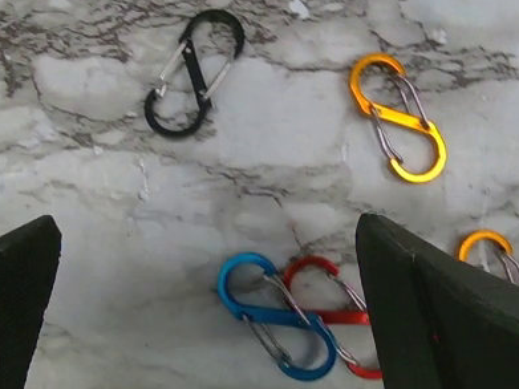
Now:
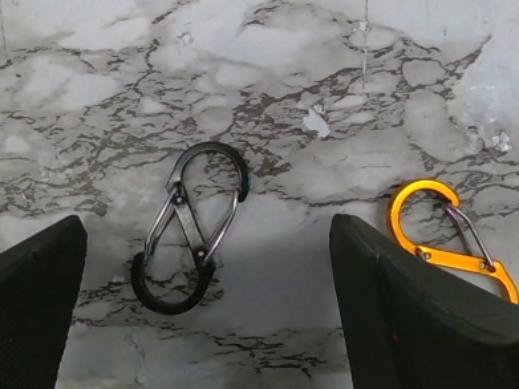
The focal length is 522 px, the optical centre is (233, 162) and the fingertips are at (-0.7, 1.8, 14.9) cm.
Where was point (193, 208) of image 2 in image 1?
[197, 63]
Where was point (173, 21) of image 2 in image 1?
out of view
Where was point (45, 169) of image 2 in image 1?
[81, 22]
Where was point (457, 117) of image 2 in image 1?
[407, 14]
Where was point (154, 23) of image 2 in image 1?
out of view
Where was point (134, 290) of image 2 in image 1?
[145, 121]
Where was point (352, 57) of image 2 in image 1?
out of view
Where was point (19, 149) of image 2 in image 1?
[61, 5]
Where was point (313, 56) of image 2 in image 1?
out of view
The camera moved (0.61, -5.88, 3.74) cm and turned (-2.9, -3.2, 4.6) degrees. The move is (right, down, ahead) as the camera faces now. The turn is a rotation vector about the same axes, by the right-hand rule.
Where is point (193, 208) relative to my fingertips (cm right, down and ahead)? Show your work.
Match in image 1: (197, 63)
Lens distortion: small
Corrected for the turn = (197, 63) rotated by (2.9, 3.2, -4.6) degrees = (217, 38)
Disparity in y = 38 - 208 = -170 px
Pixels from centre = 38 - 162 = -124 px
Depth = (focal length * move down - pixels from centre * move ahead) / disparity = (522 * (-5.88) - (-124) * 3.74) / (-170) = (-3069.36 - (-463.76)) / (-170) = -2605.6 / (-170) = 15.3 cm
Right of the camera = (x - centre x) * depth / focal length = (193 - 233) * 15.3 / 522 = -1.2 cm
Down from the camera = (y - centre y) * depth / focal length = (208 - 162) * 15.3 / 522 = 1.3 cm
From the fingertips = (right, down, depth) - fingertips = (-1.2, 1.3, 15.3) - (-0.7, 1.8, 14.9) = (-0.5, -0.5, 0.4) cm
Would the fingertips close on that exact spot? maybe
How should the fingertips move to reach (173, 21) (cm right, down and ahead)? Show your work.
Match in image 1: out of view, so can't triangulate
Depth by eye ~ 15.5 cm
Right of the camera = (x - centre x) * depth / focal length = (173 - 233) * 15.5 / 522 = -1.8 cm
Down from the camera = (y - centre y) * depth / focal length = (21 - 162) * 15.5 / 522 = -4.2 cm
From the fingertips = (right, down, depth) - fingertips = (-1.8, -4.2, 15.5) - (-0.7, 1.8, 14.9) = (-1.1, -6.0, 0.6) cm
Would the fingertips close on that exact spot? no
